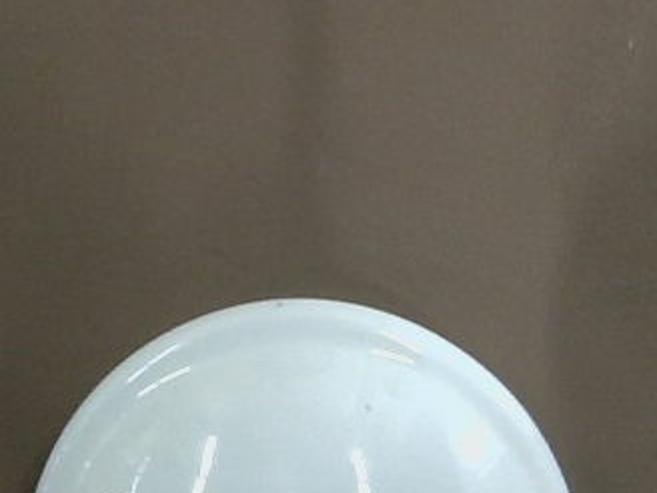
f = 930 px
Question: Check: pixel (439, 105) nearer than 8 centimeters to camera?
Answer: nope

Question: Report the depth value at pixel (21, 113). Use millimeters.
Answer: 186 millimeters

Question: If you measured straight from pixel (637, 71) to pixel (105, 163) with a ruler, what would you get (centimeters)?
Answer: 11.0 centimeters

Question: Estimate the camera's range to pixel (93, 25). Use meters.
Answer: 0.185 meters

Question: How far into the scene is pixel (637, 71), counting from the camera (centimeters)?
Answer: 19.1 centimeters

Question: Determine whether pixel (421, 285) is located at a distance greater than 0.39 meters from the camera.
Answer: nope

